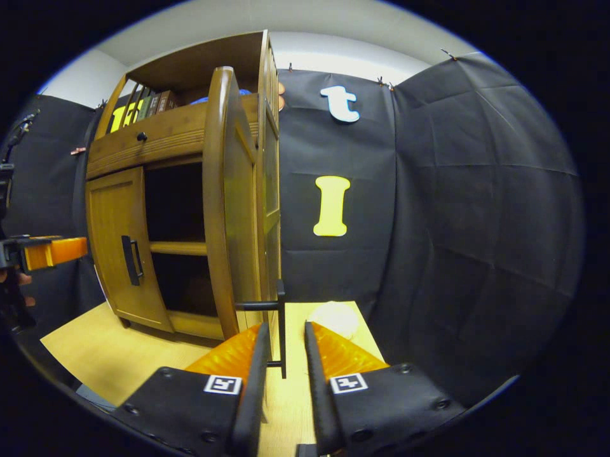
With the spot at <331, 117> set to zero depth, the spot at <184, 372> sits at -88.3 cm.
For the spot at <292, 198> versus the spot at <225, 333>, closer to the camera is the spot at <225, 333>.
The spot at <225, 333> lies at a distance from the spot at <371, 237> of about 106.3 cm.
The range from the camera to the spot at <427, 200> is 83.9 cm.
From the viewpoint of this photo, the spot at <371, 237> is 109.4 cm away.
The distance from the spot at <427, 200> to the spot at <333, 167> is 50.5 cm.
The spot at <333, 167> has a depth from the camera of 98.6 cm.
